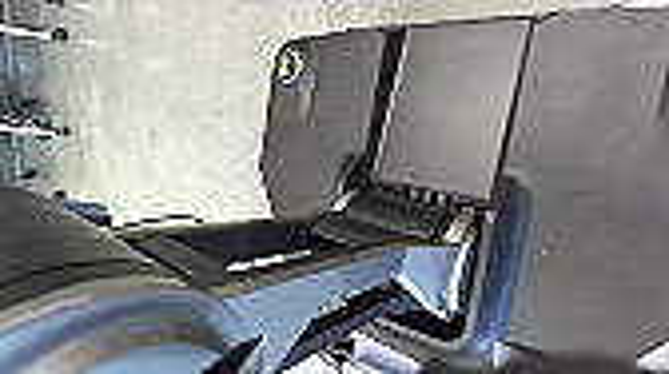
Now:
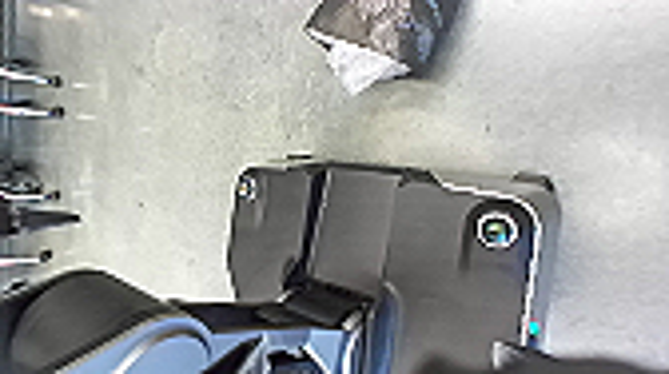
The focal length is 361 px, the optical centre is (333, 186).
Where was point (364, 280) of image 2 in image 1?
[466, 174]
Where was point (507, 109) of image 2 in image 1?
out of view
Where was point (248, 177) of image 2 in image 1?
[289, 50]
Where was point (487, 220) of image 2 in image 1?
out of view
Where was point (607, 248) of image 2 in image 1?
out of view
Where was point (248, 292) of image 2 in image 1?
[292, 204]
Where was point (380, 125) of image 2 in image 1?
out of view
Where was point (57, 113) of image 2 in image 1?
[61, 36]
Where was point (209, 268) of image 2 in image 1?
[233, 199]
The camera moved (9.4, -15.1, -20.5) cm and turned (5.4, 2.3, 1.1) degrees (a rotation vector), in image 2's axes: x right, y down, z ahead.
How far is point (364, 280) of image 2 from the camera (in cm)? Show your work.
In image 1: (466, 174)
Lens distortion: small
Without the rotation = (466, 174) rotated by (-5.4, -2.3, -1.1) degrees = (450, 206)
Shift in x = 450 - 364 = 86 px
Pixels from centre = 450 - 333 = 117 px
Depth = (focal length * move right - pixels from centre * move ahead) / shift = (361 * 9.4 - 117 * (-20.5)) / 86 = (3393.4 - (-2398.5)) / 86 = 5791.9 / 86 = 67.3 cm
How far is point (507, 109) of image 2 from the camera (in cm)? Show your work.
In image 1: out of view, so can't triangulate
Depth ~ 77.0 cm
